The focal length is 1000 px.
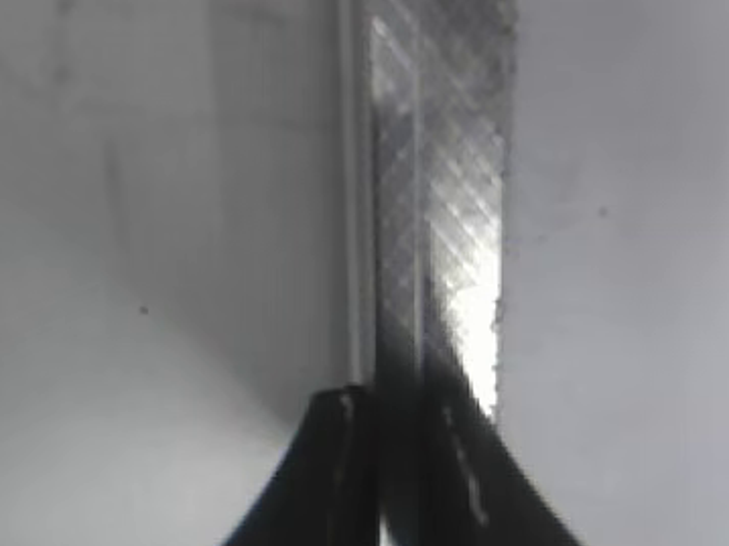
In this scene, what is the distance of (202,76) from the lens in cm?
10.6

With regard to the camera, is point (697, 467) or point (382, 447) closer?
point (382, 447)

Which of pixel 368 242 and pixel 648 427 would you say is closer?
pixel 368 242

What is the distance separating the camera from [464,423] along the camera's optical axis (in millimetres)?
108

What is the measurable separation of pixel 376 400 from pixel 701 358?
4.6 centimetres

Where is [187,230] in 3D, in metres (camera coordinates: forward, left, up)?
(0.114, 0.020, 0.005)

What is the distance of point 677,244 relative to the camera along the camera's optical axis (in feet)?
0.406

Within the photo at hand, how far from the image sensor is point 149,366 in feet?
0.394

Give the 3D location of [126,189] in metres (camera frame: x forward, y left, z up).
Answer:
(0.110, 0.026, 0.009)

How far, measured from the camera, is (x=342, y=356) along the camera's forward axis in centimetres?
12.5

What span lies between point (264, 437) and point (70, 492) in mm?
24

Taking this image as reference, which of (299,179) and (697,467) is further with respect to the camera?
(697,467)

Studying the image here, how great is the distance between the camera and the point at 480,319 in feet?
0.388

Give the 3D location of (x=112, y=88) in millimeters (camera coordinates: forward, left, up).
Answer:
(105, 27, 20)

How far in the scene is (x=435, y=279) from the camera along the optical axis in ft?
0.373

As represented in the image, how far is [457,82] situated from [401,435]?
0.038m

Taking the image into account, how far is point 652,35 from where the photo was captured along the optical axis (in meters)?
0.111

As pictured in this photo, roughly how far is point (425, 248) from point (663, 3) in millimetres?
38

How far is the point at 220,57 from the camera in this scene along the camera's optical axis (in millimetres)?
106

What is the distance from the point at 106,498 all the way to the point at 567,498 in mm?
61

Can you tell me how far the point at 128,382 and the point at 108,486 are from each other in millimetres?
15
